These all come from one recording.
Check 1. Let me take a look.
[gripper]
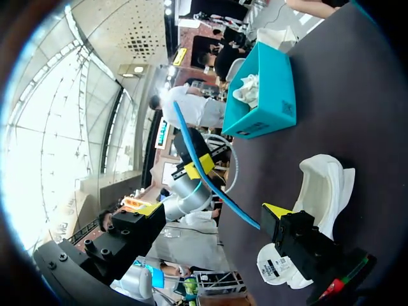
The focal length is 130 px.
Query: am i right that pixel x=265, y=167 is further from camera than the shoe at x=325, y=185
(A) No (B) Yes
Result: B
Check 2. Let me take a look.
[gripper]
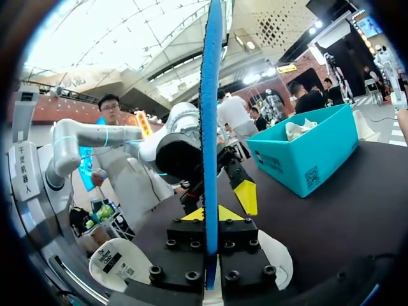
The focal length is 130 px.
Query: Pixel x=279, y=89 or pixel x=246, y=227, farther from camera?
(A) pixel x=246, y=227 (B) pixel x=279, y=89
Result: B
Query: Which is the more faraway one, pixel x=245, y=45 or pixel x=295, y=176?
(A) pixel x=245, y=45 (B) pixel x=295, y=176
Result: A
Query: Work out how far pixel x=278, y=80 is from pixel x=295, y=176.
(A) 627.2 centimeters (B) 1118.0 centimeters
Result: A
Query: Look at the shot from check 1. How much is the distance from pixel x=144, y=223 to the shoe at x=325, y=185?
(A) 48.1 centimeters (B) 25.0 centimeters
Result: B
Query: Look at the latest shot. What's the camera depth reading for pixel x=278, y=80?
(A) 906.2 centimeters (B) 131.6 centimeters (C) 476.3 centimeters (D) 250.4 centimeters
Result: C
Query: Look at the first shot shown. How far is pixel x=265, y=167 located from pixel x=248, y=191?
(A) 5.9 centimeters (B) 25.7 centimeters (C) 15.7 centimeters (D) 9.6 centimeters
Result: C
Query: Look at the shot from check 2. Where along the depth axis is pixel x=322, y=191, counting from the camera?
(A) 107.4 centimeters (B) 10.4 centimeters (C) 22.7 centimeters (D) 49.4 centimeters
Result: C
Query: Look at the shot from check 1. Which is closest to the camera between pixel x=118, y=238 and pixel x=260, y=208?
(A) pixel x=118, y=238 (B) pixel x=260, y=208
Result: A
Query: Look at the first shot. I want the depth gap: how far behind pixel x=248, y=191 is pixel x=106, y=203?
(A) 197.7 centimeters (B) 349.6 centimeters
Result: B
